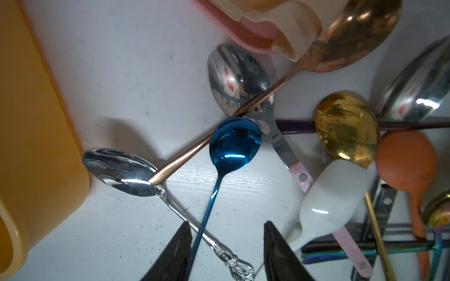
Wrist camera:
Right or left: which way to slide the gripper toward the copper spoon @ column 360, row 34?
Right.
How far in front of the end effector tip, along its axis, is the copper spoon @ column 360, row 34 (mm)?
43 millimeters.
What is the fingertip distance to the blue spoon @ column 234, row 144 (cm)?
5 centimeters.
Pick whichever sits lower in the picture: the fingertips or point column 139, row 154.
The fingertips.
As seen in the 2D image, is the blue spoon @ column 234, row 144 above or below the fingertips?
Above.
